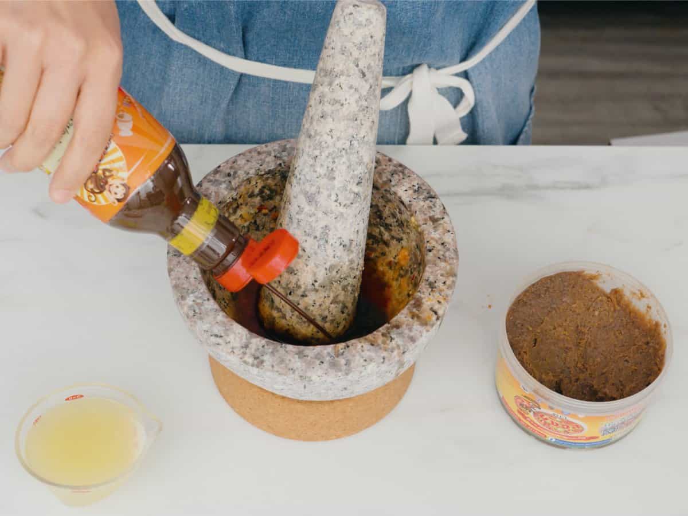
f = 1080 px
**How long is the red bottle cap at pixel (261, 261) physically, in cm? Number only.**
4.6

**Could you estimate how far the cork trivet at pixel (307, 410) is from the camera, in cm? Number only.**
61.6

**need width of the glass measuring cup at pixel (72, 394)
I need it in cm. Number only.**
8.2

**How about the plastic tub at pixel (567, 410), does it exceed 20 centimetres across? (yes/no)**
No.

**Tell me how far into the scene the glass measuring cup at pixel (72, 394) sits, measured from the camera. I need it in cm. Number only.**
63.5

